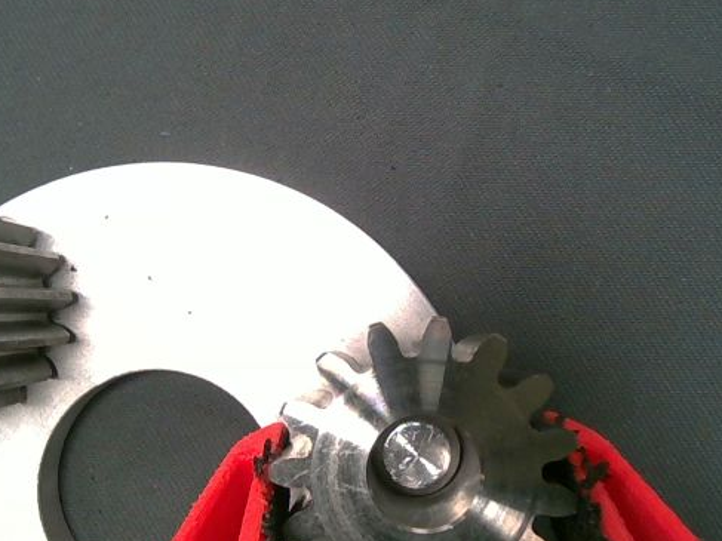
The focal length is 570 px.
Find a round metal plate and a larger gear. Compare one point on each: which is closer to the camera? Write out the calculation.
Round metal plate: pixel (214, 274), depth ≈ 11.9 cm
Larger gear: pixel (417, 457), depth ≈ 7.7 cm
Depths: 7.7 < 11.9
Answer: larger gear
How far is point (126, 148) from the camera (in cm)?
12.8
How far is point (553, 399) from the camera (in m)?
0.127
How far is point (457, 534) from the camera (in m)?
0.075
